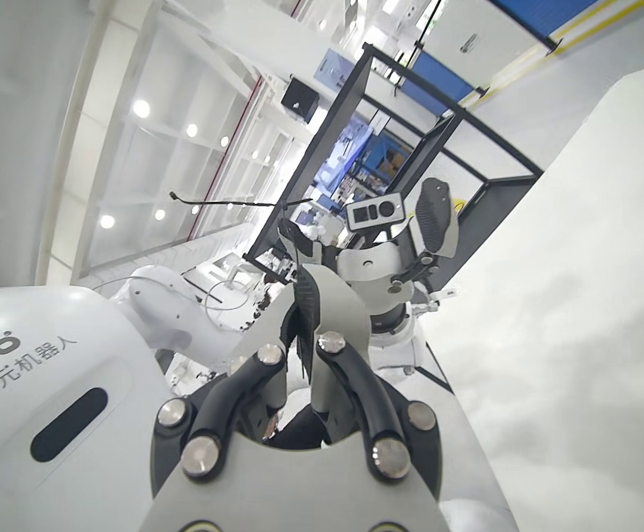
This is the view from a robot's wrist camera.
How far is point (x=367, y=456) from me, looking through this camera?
Point (x=367, y=456) sits about 5.9 cm away.
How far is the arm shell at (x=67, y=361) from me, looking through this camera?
The arm shell at (x=67, y=361) sits about 20.1 cm away.
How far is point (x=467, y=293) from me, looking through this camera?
Point (x=467, y=293) sits about 48.7 cm away.
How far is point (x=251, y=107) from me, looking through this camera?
Point (x=251, y=107) sits about 405.4 cm away.
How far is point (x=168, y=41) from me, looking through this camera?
Point (x=168, y=41) sits about 234.1 cm away.
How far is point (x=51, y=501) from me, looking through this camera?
Point (x=51, y=501) sits about 15.1 cm away.
